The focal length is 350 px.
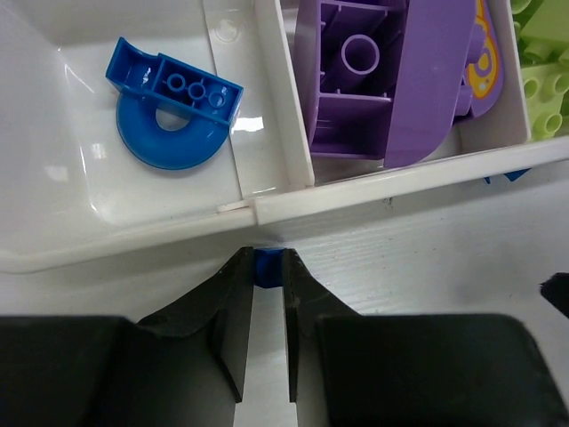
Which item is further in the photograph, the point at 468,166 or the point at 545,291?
the point at 545,291

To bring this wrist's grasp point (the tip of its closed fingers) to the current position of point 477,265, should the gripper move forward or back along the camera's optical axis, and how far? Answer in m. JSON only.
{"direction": "forward", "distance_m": 0.025}

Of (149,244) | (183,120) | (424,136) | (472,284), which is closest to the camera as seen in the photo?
(149,244)

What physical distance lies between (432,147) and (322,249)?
0.068 m

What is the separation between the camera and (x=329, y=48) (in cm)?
12.0

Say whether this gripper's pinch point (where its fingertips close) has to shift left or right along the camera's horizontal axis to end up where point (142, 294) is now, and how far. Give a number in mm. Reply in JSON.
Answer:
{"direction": "left", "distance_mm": 55}

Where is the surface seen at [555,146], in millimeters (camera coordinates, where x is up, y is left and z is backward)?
(23, -84, -107)

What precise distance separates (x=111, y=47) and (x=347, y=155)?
106 mm

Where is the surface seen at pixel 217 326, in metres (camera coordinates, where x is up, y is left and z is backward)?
(-0.022, 0.014, -0.071)

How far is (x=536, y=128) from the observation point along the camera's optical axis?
0.146 meters

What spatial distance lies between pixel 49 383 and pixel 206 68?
5.63 inches

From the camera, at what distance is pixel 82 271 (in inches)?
5.61

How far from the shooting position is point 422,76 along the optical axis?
10.8 centimetres

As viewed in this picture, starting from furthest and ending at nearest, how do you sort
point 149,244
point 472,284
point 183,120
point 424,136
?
point 472,284, point 183,120, point 424,136, point 149,244

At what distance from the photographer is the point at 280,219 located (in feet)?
0.307

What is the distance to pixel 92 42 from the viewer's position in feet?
0.459

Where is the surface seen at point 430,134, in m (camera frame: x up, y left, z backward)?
(0.027, -0.047, -0.113)

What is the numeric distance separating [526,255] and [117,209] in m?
0.200

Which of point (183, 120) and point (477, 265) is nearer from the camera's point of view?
point (183, 120)

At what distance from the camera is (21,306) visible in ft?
0.455

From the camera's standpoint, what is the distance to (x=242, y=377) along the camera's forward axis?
0.109 meters

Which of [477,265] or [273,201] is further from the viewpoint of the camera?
[477,265]

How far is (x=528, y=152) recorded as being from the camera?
106mm

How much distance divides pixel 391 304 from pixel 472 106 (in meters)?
0.094

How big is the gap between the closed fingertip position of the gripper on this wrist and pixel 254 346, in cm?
4.2

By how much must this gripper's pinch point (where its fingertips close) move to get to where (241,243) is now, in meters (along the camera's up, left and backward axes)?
(0.005, 0.014, -0.004)

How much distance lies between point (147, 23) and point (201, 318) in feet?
0.417
